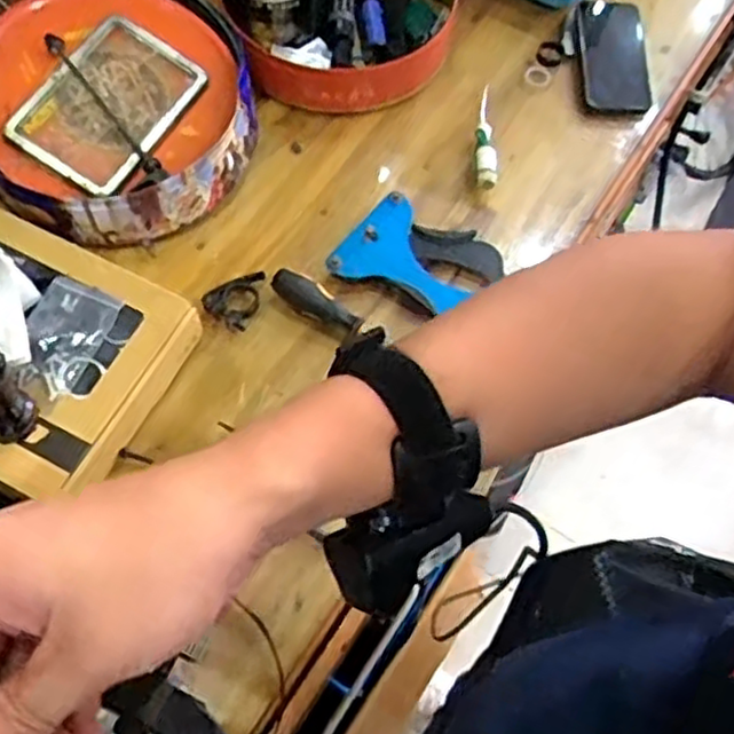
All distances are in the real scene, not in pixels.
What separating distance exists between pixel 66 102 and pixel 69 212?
120 millimetres

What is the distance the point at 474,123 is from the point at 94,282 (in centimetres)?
48.5

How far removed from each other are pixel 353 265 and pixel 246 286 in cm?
11.0

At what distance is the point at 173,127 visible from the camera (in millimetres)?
832

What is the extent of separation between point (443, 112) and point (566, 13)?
22.9 centimetres

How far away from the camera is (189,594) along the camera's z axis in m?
0.252

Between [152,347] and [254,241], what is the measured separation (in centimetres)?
18.8

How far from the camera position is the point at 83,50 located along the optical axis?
0.824 metres

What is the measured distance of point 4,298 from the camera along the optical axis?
2.207ft

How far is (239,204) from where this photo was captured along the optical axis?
873 mm

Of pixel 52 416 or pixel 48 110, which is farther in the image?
pixel 48 110

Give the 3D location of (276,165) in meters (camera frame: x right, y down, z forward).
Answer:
(-0.102, -0.227, 0.899)

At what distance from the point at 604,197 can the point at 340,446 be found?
74.6cm

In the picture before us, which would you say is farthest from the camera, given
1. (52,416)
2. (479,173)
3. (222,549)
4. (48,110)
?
(479,173)

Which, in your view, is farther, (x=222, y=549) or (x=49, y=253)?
(x=49, y=253)

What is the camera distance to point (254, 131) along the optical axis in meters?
0.873

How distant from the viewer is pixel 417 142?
925 mm

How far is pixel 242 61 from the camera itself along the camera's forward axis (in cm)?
87.2

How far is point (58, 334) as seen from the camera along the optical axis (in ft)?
2.392

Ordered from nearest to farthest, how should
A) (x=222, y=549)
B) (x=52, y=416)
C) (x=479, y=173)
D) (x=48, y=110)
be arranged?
(x=222, y=549), (x=52, y=416), (x=48, y=110), (x=479, y=173)

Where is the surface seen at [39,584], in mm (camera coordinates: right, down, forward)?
(-98, 65, 238)

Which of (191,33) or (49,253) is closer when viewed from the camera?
(49,253)

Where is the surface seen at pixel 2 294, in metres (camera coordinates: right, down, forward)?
(-0.310, -0.062, 0.673)
